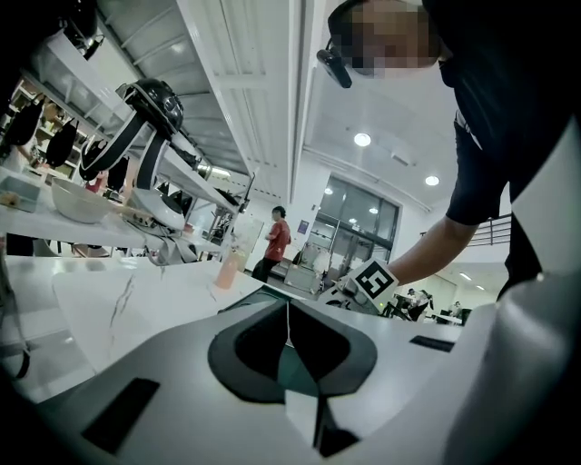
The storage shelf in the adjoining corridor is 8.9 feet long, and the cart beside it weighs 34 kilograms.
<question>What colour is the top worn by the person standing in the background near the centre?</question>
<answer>The person's top is red.</answer>
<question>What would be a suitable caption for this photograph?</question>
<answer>A gripper's wide-angle view shows a busy indoor workspace with people and equipment.</answer>
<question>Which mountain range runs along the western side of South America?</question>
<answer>The Andes run along the western side of South America.</answer>
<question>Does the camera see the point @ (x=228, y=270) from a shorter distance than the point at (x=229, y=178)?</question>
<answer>yes</answer>
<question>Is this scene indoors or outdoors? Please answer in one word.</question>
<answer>Indoors</answer>
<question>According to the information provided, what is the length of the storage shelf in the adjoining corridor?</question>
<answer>The storage shelf is 8.9 feet long.</answer>
